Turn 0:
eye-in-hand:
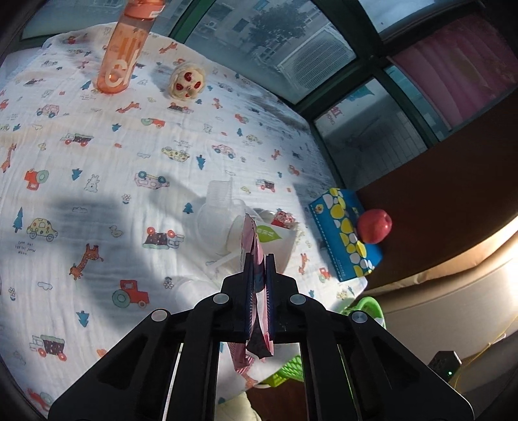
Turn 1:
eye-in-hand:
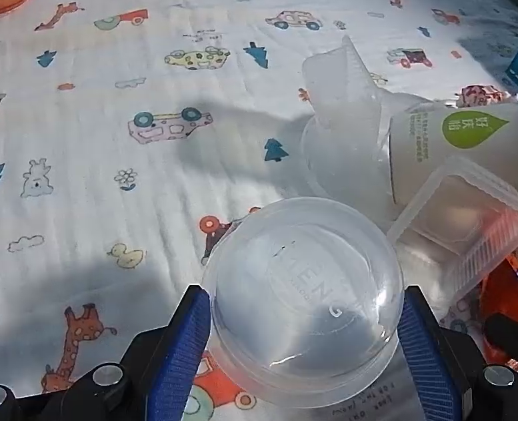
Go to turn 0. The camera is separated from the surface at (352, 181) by one hundred twenty-one centimetres.
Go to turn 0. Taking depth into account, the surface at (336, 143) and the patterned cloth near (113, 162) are one hundred eleven centimetres apart.
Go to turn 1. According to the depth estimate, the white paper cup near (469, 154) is nineteen centimetres from the camera.
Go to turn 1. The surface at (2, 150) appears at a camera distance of twenty-two centimetres.
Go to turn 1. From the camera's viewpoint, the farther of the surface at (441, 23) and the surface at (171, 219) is the surface at (441, 23).
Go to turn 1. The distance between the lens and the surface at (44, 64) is twenty-six centimetres.
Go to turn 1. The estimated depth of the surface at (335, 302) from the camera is thirteen centimetres.
